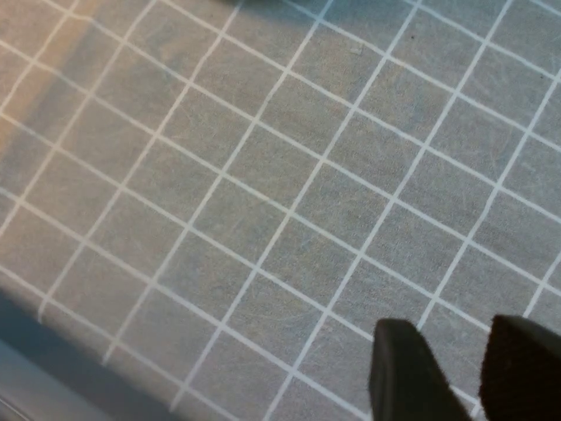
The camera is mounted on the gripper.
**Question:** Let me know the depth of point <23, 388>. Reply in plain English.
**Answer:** Point <23, 388> sits 56 cm from the camera.

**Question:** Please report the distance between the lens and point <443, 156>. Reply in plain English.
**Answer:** The estimated depth of point <443, 156> from the camera is 33 cm.

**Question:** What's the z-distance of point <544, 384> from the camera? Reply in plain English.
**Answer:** The distance from the camera to point <544, 384> is 10 cm.

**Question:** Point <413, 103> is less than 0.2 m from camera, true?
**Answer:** no

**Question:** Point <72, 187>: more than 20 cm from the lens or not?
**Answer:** yes

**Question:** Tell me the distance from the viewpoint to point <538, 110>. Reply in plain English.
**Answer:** Point <538, 110> is at a depth of 33 cm.

